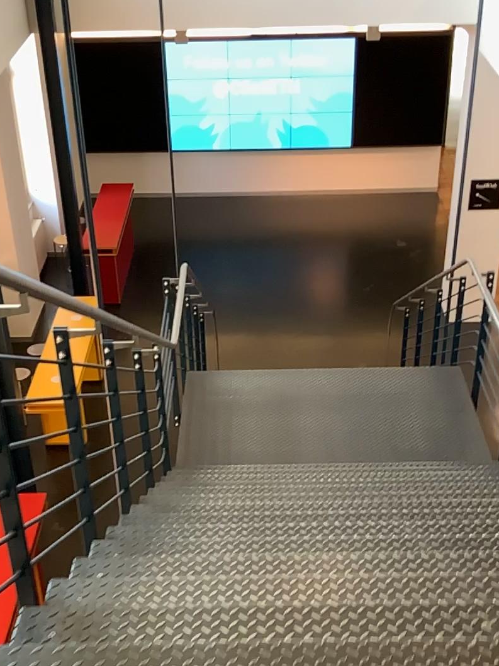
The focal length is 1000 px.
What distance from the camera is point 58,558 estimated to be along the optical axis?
10.1ft

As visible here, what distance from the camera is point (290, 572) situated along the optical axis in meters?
2.82

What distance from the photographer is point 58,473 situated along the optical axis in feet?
10.8

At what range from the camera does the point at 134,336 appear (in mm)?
3815

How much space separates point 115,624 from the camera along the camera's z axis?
2.15 metres

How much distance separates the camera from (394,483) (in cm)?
489

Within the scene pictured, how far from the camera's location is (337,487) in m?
4.75

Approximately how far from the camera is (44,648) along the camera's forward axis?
202cm

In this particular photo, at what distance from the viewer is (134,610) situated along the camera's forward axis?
230 centimetres
